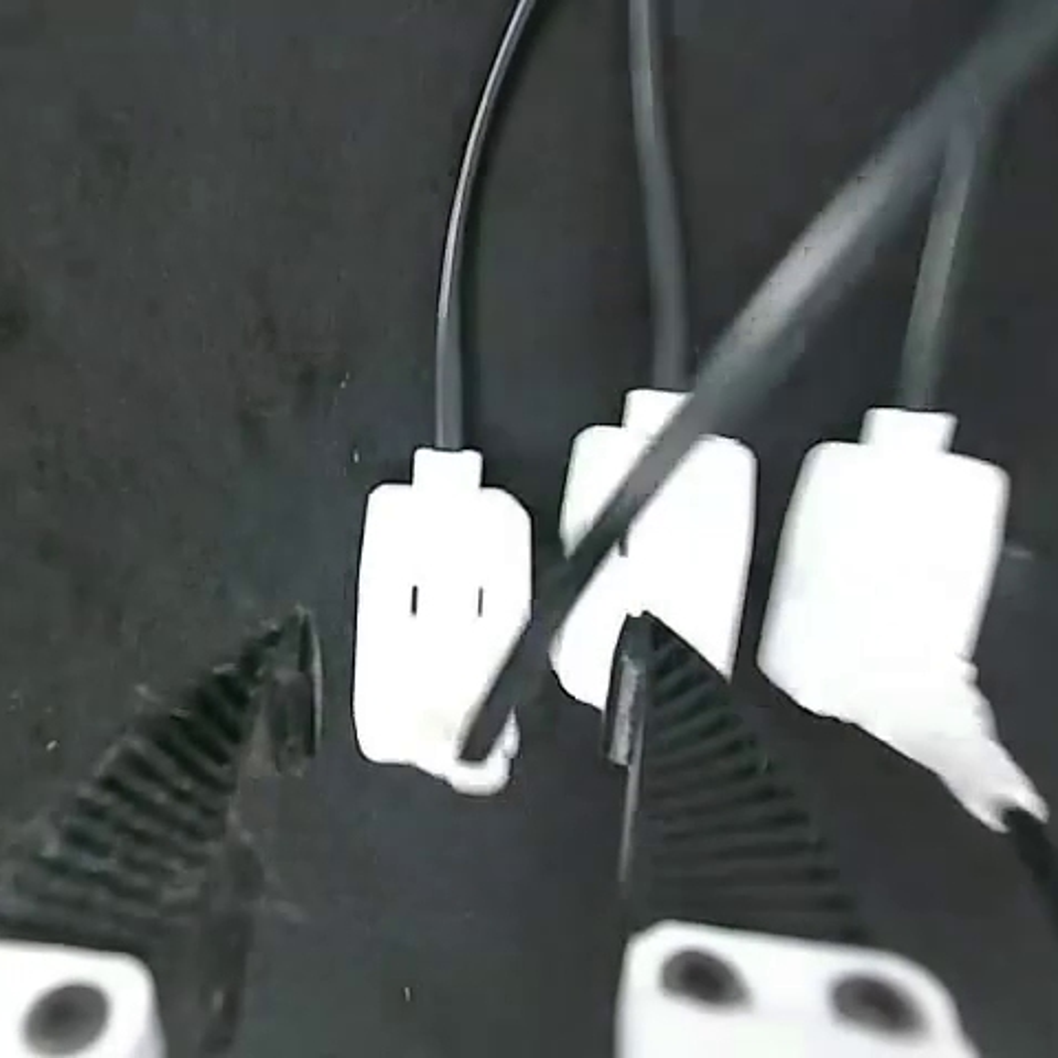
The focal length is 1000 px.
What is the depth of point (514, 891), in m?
0.211
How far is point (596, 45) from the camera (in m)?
0.170
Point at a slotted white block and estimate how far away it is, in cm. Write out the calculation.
Location: (441, 598)
Edge pixels: (428, 771), (455, 453)
Size in the image = sqrt((455 - 428)^2 + (771 - 453)^2) = 319 px
Physical size: about 6.0 cm
Distance = focal length * physical size / size in the image = 1000 * 6.0 / 319 = 18.8 cm
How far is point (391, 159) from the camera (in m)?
0.174
